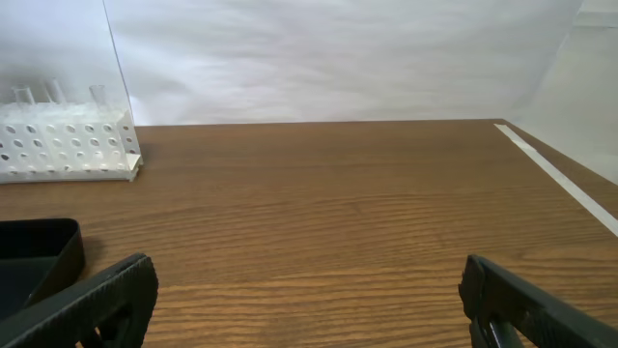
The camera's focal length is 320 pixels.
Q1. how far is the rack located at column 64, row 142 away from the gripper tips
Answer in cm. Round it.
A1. About 44cm.

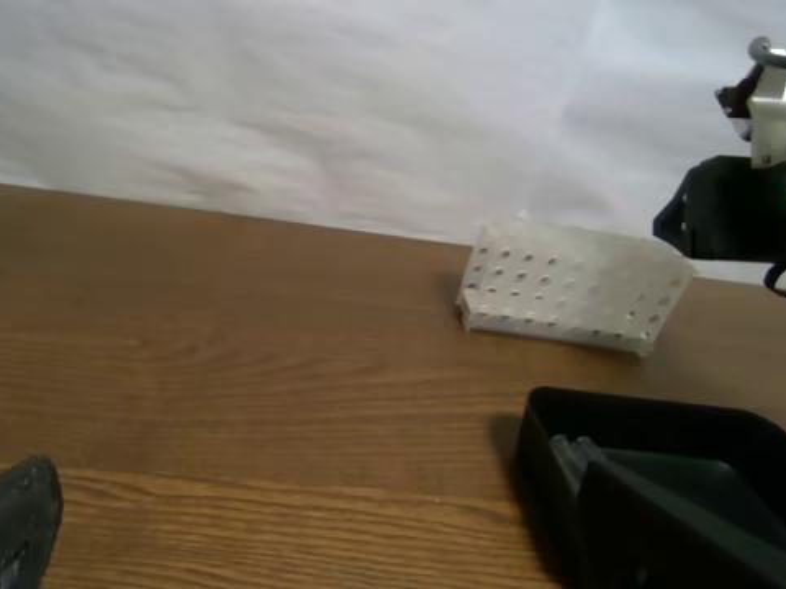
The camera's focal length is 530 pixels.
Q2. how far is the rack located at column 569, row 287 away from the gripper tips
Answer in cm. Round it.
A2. About 44cm.

